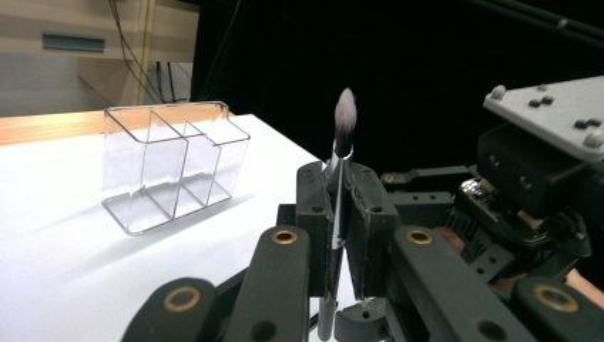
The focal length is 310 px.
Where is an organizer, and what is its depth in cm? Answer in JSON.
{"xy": [171, 164], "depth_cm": 26.7}
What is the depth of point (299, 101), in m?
1.253
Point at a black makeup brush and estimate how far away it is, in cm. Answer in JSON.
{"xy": [345, 117], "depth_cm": 8.1}
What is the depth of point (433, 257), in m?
0.064
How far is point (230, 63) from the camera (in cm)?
138.4
